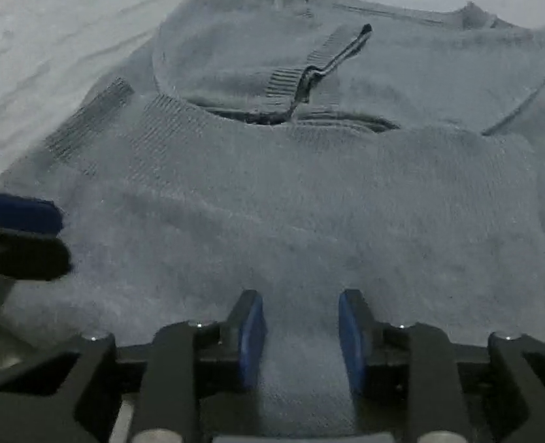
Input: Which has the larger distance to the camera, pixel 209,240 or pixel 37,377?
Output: Pixel 209,240
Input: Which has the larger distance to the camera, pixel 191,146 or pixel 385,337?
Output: Pixel 191,146
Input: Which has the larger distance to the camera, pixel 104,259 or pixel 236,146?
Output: Pixel 236,146
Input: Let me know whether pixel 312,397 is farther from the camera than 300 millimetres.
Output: No
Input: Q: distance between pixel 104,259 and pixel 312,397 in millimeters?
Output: About 105 millimetres
